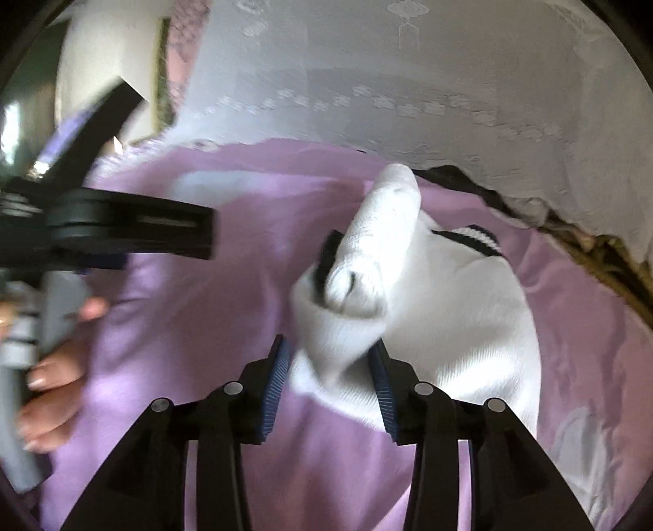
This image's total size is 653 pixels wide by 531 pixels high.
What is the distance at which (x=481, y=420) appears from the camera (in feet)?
0.198

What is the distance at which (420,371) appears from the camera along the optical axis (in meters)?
0.099

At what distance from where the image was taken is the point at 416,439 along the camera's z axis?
0.205ft

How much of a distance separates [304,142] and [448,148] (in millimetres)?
308

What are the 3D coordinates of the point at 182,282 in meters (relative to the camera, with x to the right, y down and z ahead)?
(-0.096, 0.003, 0.146)

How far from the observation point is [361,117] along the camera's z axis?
0.503 meters

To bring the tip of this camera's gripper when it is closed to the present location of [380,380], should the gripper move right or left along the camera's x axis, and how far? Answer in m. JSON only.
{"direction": "right", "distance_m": 0.019}

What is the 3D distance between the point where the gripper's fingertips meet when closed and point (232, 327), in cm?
5.7

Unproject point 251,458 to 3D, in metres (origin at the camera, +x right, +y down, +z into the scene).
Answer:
(-0.034, 0.081, 0.088)

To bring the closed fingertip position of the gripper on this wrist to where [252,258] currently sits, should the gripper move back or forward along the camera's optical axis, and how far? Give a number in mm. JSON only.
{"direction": "forward", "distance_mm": 45}

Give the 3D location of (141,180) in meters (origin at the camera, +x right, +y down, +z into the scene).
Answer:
(-0.259, -0.134, 0.259)

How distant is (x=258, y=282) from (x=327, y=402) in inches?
3.46

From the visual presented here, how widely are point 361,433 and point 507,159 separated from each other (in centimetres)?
55.4

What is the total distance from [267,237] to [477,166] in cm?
48.5

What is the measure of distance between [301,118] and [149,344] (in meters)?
0.637

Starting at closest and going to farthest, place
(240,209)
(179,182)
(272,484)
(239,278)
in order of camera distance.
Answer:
(272,484), (239,278), (240,209), (179,182)

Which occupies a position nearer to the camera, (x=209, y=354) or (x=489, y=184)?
(x=209, y=354)

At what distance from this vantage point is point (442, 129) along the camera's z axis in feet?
1.426

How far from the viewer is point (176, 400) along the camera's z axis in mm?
96

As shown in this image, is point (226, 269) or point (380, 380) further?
point (226, 269)

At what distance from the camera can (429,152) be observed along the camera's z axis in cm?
47.9

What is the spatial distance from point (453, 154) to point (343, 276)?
0.497 meters

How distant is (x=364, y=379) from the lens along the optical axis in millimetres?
107

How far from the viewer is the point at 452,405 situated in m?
0.065

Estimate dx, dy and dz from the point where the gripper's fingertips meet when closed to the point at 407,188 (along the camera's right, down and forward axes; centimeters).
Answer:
(5.5, -10.0, 3.8)

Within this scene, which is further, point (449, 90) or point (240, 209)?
point (449, 90)

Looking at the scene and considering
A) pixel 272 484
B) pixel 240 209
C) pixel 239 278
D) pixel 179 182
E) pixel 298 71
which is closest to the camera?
pixel 272 484
